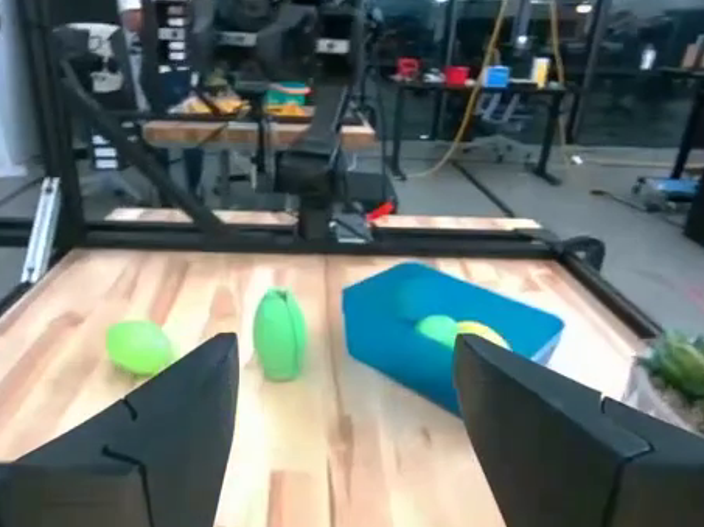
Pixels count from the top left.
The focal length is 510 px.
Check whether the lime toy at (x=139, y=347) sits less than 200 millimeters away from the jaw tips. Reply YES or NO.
NO
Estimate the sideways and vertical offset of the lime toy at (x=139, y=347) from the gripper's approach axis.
170 millimeters to the left, then 175 millimeters down
